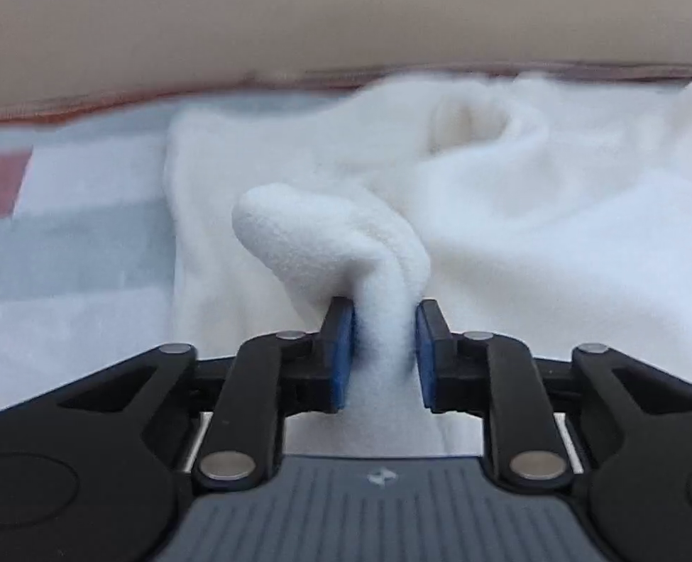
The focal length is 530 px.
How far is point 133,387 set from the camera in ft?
0.298

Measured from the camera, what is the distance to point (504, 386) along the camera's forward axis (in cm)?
8.6

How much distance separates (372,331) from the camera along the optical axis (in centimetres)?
13.2

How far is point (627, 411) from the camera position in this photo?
2.85 inches

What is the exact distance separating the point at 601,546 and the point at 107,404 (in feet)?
0.261

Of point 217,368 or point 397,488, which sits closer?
point 397,488

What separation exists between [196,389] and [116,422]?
23mm

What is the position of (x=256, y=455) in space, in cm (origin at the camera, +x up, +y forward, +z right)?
(-2.4, 6.9, -1.2)

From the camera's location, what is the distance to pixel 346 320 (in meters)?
0.125

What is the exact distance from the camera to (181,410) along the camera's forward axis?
0.088 meters

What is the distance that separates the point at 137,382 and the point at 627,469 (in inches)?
3.24

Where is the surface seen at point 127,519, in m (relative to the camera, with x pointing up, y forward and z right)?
(-0.030, 0.055, -0.026)

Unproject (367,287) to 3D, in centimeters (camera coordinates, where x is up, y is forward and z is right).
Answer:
(-0.2, 13.3, 0.5)

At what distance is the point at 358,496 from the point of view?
0.201 ft

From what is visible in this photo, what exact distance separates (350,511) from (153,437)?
34 millimetres

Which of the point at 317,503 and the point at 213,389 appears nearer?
the point at 317,503

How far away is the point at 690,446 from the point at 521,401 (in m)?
0.029

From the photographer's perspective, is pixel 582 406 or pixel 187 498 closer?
pixel 187 498

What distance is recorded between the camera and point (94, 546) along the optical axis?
0.050 m

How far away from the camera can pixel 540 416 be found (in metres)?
0.075

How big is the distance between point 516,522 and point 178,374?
62 mm
